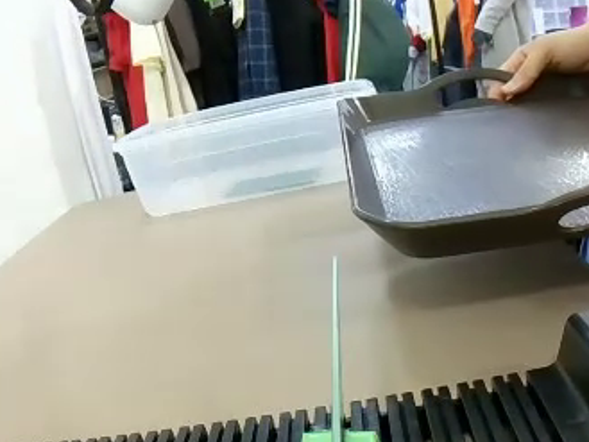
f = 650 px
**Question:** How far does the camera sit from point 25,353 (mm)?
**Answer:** 455

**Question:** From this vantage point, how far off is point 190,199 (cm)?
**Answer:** 78.8

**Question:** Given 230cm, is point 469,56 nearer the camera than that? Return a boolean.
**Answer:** false

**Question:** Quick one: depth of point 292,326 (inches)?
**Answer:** 16.1

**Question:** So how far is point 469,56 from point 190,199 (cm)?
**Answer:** 277.4

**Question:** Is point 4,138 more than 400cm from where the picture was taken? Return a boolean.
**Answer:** false

